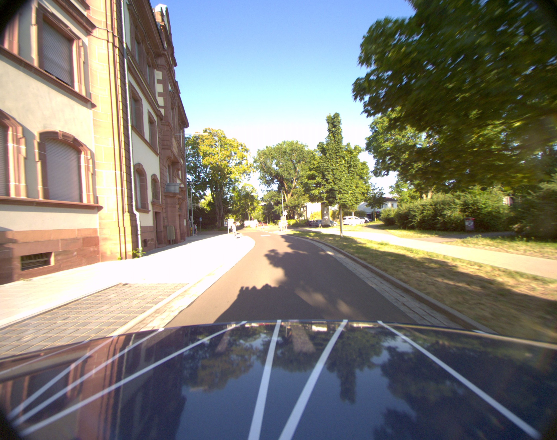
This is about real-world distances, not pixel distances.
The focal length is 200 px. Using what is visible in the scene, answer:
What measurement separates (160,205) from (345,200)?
43.4 feet

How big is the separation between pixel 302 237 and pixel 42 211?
52.1ft

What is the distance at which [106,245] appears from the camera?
8344 mm

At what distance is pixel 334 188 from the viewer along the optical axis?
1284cm

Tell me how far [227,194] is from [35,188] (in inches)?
2108

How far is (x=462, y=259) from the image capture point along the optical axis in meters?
6.50

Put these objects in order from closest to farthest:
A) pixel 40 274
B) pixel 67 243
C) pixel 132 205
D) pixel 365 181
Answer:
pixel 40 274, pixel 67 243, pixel 132 205, pixel 365 181

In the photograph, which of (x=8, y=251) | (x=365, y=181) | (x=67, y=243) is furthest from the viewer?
(x=365, y=181)

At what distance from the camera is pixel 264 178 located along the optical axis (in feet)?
178

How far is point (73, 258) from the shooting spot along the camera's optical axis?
7.21 meters

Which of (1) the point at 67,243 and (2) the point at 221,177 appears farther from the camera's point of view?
(2) the point at 221,177

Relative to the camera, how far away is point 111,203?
27.8 ft

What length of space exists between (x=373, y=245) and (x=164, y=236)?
14.2 m

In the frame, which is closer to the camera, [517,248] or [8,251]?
[8,251]

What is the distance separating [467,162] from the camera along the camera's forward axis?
3.36m

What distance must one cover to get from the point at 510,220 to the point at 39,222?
17.7 metres

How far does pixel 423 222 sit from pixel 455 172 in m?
13.3

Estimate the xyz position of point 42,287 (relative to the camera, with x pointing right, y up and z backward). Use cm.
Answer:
(-672, -184, -553)

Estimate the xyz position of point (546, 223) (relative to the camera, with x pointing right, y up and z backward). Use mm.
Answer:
(9591, -43, -7038)

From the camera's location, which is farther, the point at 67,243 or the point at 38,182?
the point at 67,243

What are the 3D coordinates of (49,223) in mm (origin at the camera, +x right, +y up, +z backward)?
(-7769, -61, -6590)

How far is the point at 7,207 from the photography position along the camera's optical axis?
557 cm

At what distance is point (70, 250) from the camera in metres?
7.12
